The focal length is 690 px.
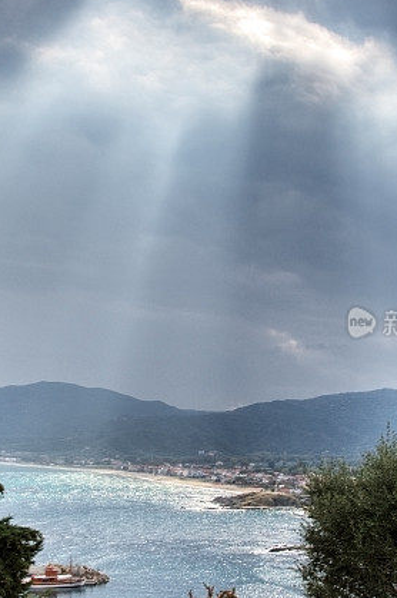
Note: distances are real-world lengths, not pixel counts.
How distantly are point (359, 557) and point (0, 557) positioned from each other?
7486 mm

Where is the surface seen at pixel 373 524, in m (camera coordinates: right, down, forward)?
(2.56, 3.31, 10.02)

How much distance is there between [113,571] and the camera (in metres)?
45.3

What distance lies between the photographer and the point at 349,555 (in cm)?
1029

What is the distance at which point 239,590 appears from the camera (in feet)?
119

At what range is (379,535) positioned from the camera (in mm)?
9994

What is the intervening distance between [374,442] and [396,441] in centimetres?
97

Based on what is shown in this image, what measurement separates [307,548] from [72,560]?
41530 mm

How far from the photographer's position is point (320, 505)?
11.1m

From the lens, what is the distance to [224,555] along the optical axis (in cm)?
4807

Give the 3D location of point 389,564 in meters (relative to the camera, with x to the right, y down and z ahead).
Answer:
(2.77, 3.86, 9.93)

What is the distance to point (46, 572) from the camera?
42234mm

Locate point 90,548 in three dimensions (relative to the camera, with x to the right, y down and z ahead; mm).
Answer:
(-8539, 19815, 53996)

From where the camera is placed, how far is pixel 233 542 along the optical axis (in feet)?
178

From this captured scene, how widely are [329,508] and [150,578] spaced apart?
3510 cm

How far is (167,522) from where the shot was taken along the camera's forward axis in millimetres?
66943
